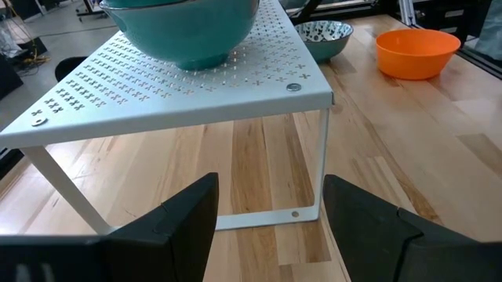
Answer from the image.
Before approaching the bowl @ [420, 63], how far must I move horizontally and vertically to be lined up (mm)? Answer in a sentence. Answer: The in-plane displacement between the gripper axis and the bowl @ [420, 63] amounts to 239 millimeters right and 40 millimeters up.
What forward distance along the approach axis separates the fingertips from the bowl @ [420, 63] (mm)? Answer in a sentence. Answer: Looking down the gripper's axis, the fingertips are behind the bowl @ [420, 63] by 299 millimeters.
